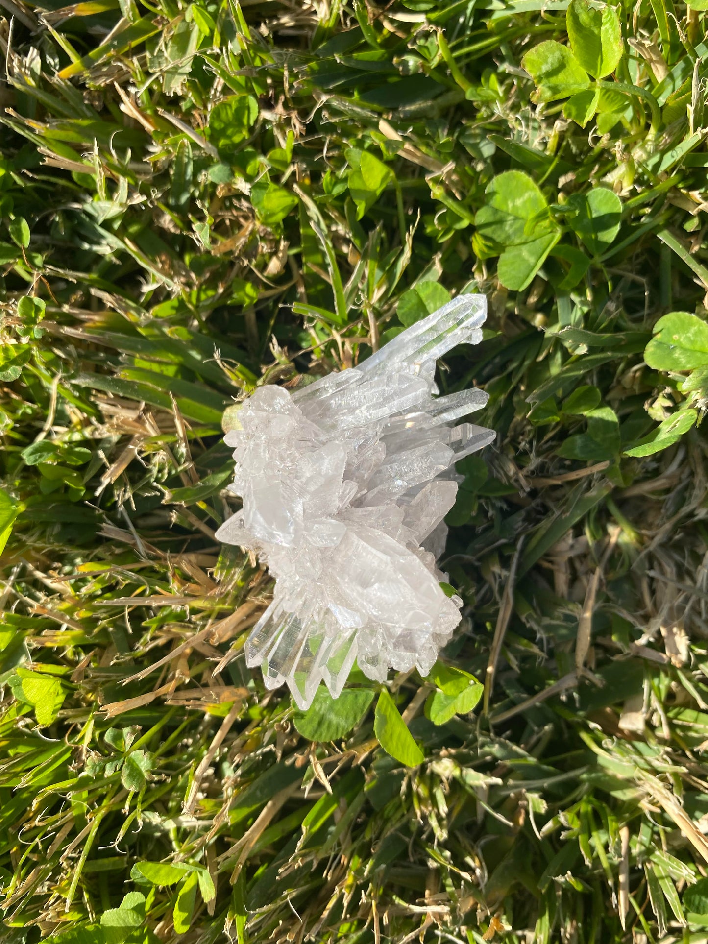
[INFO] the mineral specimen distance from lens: 16.5 cm.
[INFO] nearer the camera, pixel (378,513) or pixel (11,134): Pixel (378,513).
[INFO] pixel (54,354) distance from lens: 20.3 cm.
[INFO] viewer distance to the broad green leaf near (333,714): 18.7 cm.
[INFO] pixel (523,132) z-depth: 18.9 cm.
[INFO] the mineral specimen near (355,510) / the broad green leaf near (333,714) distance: 4.7 cm.
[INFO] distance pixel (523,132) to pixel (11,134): 11.0 cm.
